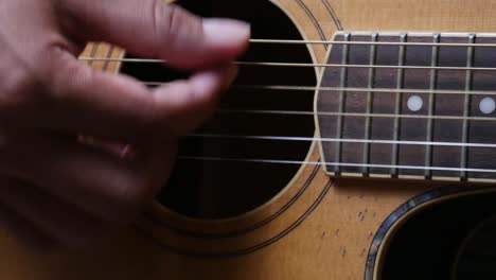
longest dimension the fret wire at (466,105)

Around 0.056 meters

what is distance of the fret wire at (466,105) to the camera

Around 0.401 meters

